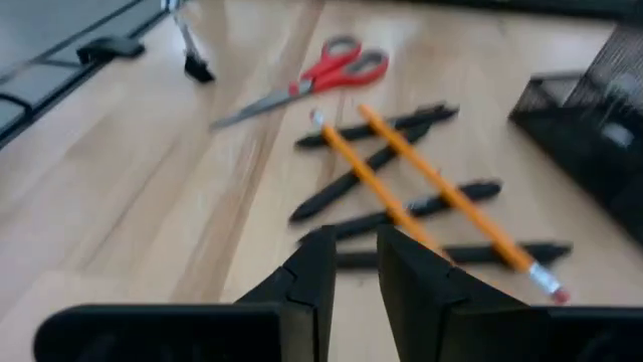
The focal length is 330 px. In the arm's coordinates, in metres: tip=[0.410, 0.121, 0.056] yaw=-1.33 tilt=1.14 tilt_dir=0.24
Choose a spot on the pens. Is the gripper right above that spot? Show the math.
Pens: at (430, 206)
Where the gripper would land: (343, 318)
Offset right in the picture ~ 0.054 m
Offset up in the picture ~ 0.066 m
Picture right, in the arm's axes = (cos(yaw), sin(yaw)) = (cos(-1.33), sin(-1.33)) = (0.238, -0.971)
Picture up, in the arm's axes = (-sin(yaw), cos(yaw)) = (0.971, 0.238)
Move = offset right * picture right + offset up * picture up = 0.054 * (0.238, -0.971) + 0.066 * (0.971, 0.238) = (0.077, -0.037) m
Goal = tip + move = (0.410, 0.121) + (0.077, -0.037) = (0.487, 0.084) m
Distance to move = sqrt(0.077**2 + (-0.037)**2) = 0.085 m
Lined up (within 0.02 m)? 0.085 >= 0.02, so no
